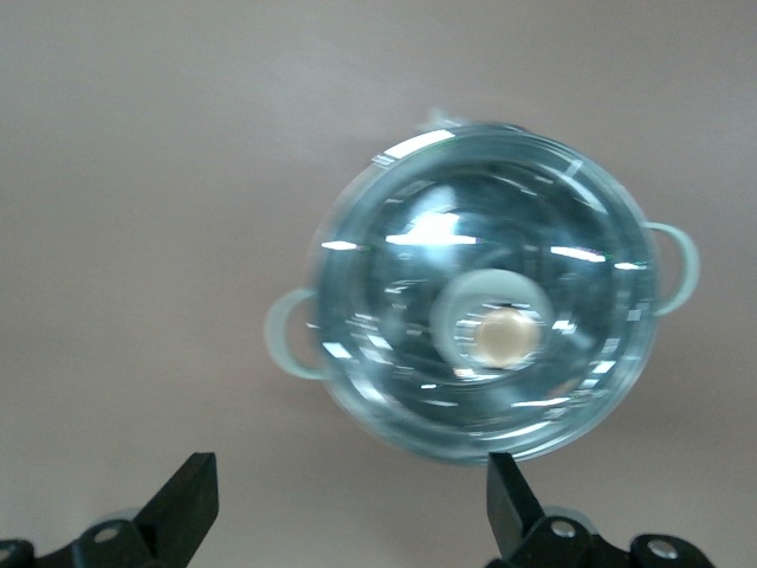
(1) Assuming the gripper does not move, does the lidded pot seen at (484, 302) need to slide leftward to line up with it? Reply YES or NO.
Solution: YES
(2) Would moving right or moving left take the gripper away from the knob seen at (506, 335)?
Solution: Left
